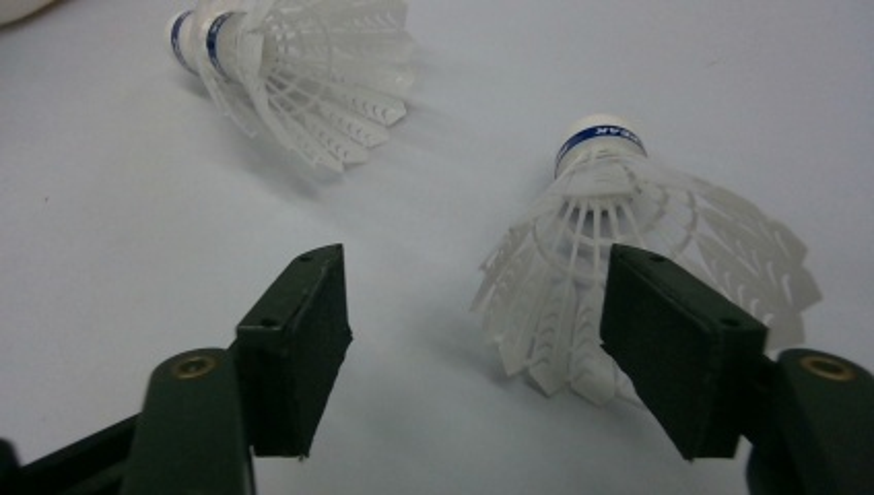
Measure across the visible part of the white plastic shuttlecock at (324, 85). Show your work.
True span: about 7.7 cm
Opposite edges: (207, 85), (409, 85)
Span in pixels = 409 - 207 = 202 px
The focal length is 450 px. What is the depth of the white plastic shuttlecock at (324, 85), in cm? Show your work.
Distance from the camera = focal length * true span / span in pixels = 450 * 7.7 / 202 = 17.2 cm
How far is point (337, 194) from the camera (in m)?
0.153
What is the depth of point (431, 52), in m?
0.190
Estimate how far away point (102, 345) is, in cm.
12.9
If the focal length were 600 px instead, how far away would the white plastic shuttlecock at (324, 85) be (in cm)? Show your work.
Distance from the camera = focal length * true span / span in pixels = 600 * 7.7 / 202 = 22.9 cm
